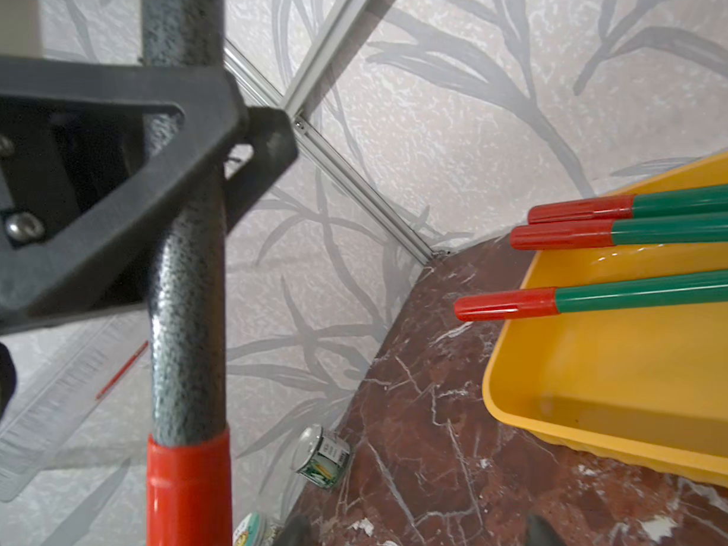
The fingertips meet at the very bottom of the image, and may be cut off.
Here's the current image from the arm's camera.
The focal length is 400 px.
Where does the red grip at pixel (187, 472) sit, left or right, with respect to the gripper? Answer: Confirmed: left.
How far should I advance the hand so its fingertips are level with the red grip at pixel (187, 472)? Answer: 2.6 cm ahead.
